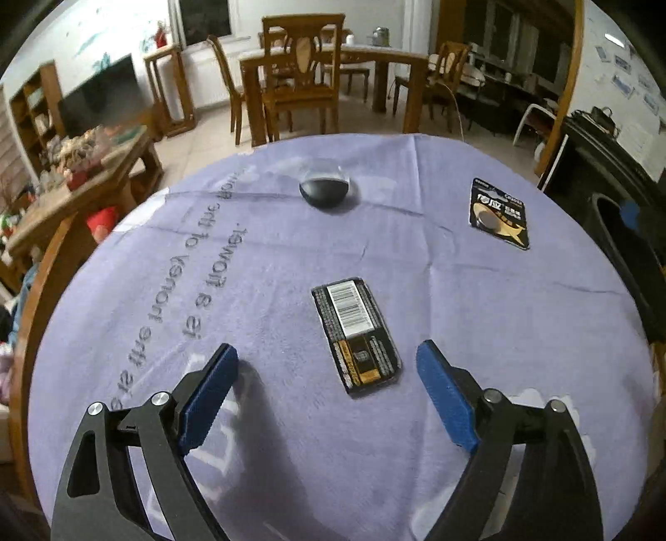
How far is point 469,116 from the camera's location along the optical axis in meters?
2.243

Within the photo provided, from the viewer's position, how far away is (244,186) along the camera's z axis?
0.645 ft

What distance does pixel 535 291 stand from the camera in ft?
0.462

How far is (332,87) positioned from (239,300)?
5.187 feet

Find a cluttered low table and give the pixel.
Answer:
(83, 167)

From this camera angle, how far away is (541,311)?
13.2 centimetres

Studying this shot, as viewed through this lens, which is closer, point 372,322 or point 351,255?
point 372,322

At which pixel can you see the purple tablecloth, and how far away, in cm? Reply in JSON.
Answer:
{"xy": [519, 317], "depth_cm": 13.1}

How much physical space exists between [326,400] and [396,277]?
0.265 ft

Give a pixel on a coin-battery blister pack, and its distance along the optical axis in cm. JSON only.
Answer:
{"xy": [498, 211], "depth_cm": 18.6}

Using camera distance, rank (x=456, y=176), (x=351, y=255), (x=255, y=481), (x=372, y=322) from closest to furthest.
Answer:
(x=255, y=481), (x=372, y=322), (x=351, y=255), (x=456, y=176)

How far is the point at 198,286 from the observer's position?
0.144m

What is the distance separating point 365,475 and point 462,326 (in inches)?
3.69

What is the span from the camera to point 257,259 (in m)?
0.156

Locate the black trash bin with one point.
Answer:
(625, 249)

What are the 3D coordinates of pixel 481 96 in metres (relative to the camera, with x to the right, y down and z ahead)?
(1.674, -1.988, 1.886)

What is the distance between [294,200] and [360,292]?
0.092m

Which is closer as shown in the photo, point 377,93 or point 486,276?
point 486,276

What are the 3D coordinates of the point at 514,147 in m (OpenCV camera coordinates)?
(2.085, -1.470, 2.035)

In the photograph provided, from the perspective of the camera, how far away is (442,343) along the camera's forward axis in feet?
0.408

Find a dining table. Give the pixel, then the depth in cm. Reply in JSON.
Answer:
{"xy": [381, 78], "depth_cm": 196.5}

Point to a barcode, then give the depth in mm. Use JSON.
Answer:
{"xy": [351, 307], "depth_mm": 136}

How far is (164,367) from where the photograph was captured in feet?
0.372
